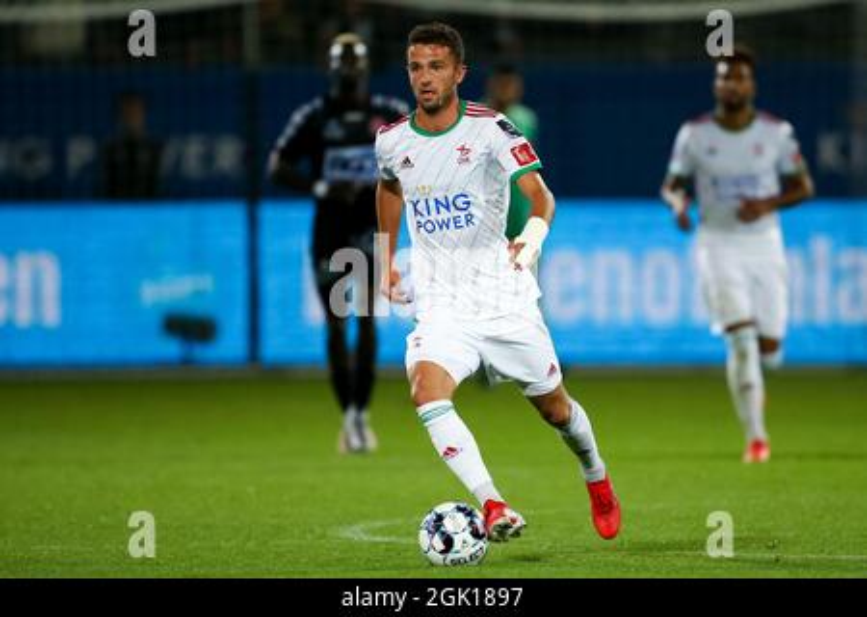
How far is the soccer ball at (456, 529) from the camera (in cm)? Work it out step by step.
Endpoints: (417, 539), (487, 539)
Real span ≈ 25.9 cm
Apparent span = 487 − 417 = 70 px
Focal length ≈ 2150 px
Depth = focal length × real span / apparent span = 2150 × 25.9 / 70 = 795.5 cm
